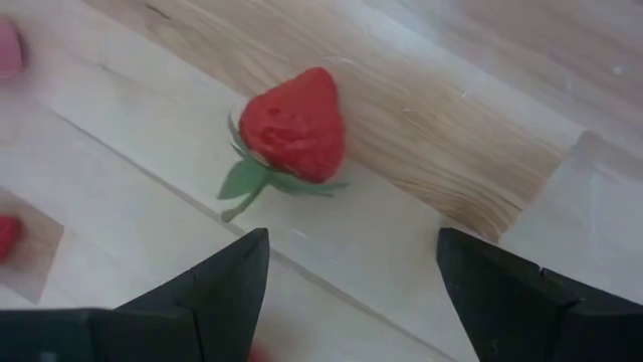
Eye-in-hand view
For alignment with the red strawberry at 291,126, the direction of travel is left.
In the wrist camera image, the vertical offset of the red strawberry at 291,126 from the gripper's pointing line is 0.04 meters up.
